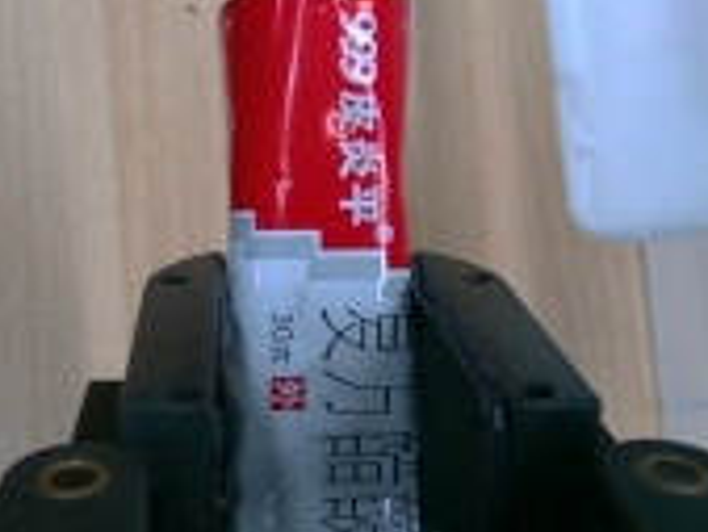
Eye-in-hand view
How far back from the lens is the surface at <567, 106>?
approximately 13.9 cm

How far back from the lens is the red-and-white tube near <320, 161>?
approximately 9.7 cm

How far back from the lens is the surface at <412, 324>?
approximately 9.8 cm

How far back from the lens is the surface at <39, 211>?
approximately 17.8 cm

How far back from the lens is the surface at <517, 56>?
approximately 20.9 cm

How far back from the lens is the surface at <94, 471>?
approximately 7.0 cm

